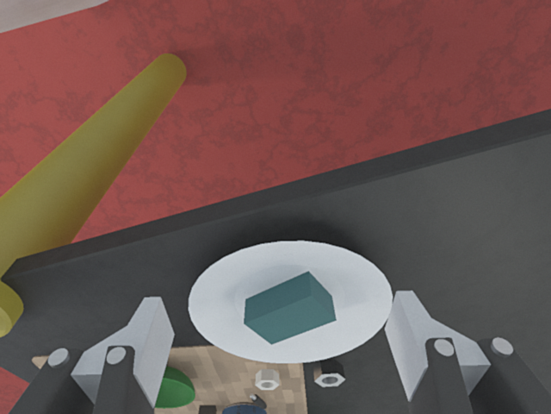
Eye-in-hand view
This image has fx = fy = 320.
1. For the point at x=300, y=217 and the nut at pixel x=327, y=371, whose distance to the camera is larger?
The nut at pixel x=327, y=371
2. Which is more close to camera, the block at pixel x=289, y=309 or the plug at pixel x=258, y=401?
The block
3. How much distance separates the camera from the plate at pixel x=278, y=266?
Around 280 mm
